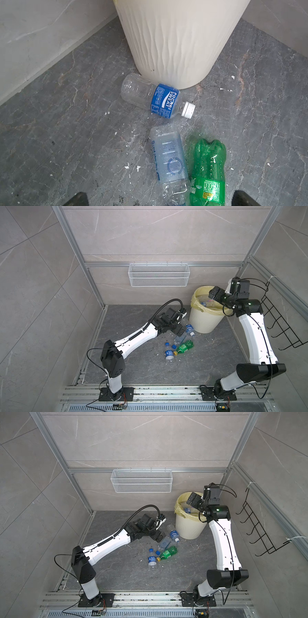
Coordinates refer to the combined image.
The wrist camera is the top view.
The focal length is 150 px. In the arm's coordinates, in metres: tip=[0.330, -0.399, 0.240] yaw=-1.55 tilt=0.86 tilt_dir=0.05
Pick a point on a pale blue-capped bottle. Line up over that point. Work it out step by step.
Pale blue-capped bottle: at (169, 163)
Where the gripper would land: (162, 189)
Offset right in the image ~ 0.013 m
Offset up in the image ~ 0.041 m
Image right, in the arm's axes = (cos(yaw), sin(yaw)) = (cos(-1.55), sin(-1.55)) = (0.021, -1.000)
Image up, in the arm's axes = (-sin(yaw), cos(yaw)) = (1.000, 0.021)
Move = offset right * image right + offset up * image up = 0.013 * (0.021, -1.000) + 0.041 * (1.000, 0.021) = (0.041, -0.012) m
New position = tip + move = (0.330, -0.399) + (0.041, -0.012) = (0.371, -0.411) m
Distance to move = sqrt(0.041**2 + (-0.012)**2) = 0.043 m
Lined up already (within 0.02 m)? 0.043 >= 0.02, so no
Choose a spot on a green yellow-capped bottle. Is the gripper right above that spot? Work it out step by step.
Green yellow-capped bottle: at (207, 179)
Where the gripper would land: (162, 189)
Offset right in the image ~ 0.078 m
Offset up in the image ~ 0.014 m
Image right, in the arm's axes = (cos(yaw), sin(yaw)) = (cos(-1.55), sin(-1.55)) = (0.021, -1.000)
Image up, in the arm's axes = (-sin(yaw), cos(yaw)) = (1.000, 0.021)
Move = offset right * image right + offset up * image up = 0.078 * (0.021, -1.000) + 0.014 * (1.000, 0.021) = (0.016, -0.078) m
New position = tip + move = (0.330, -0.399) + (0.016, -0.078) = (0.346, -0.477) m
Distance to move = sqrt(0.016**2 + (-0.078)**2) = 0.080 m
Lined up (within 0.02 m)? 0.080 >= 0.02, so no
